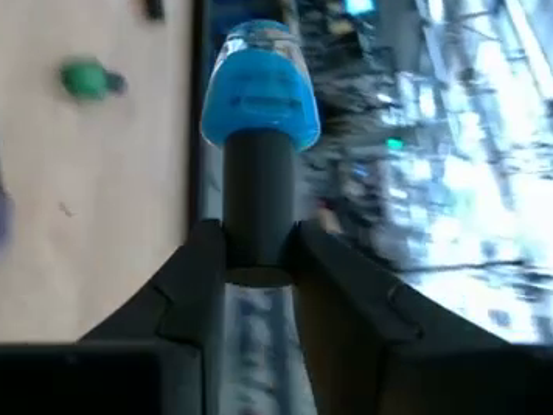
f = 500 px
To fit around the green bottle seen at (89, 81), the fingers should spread 3 cm.
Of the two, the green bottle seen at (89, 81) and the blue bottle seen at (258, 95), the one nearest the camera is the blue bottle.
